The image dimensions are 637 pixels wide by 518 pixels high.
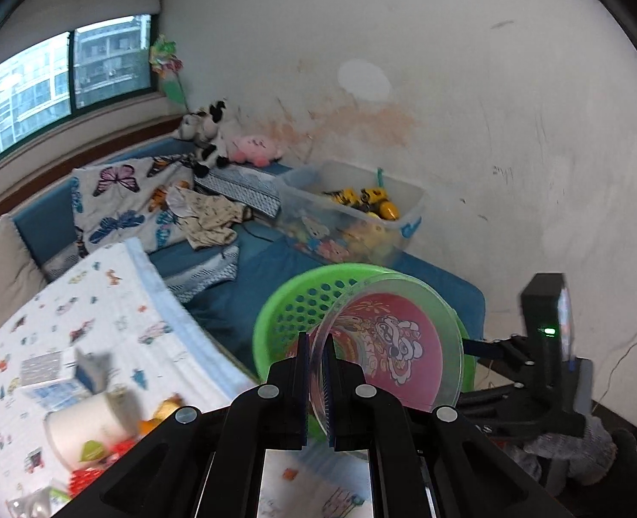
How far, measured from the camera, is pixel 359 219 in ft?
2.31

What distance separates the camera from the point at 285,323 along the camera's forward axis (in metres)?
0.35

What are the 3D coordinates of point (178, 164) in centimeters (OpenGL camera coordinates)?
(-63.7, 44.5, -103.5)

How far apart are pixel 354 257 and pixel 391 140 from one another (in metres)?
0.42

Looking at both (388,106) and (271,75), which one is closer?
(388,106)

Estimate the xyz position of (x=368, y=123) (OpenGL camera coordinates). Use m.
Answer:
(0.176, 0.476, -0.824)

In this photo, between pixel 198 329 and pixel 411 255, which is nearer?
pixel 198 329

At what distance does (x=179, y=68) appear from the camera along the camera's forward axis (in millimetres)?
960

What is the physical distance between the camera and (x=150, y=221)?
2.941 ft

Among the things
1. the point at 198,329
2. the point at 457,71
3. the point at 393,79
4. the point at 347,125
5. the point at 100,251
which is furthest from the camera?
the point at 347,125

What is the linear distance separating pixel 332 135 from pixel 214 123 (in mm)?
568

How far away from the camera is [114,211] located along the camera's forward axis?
820 millimetres

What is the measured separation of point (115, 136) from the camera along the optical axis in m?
1.05

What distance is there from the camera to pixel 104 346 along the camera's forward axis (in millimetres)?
246

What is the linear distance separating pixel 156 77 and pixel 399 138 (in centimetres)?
185.5

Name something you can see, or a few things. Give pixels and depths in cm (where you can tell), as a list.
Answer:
- white cup (88, 429)
- red printed plastic cup (387, 352)
- patterned bed sheet (99, 309): 29.3 cm
- green perforated basket (289, 309): 35.0 cm
- butterfly cushion (120, 197): 83.4 cm
- small box (51, 377)

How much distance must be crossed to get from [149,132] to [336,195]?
1.21 metres

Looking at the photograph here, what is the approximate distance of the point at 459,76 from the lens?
1.829 feet
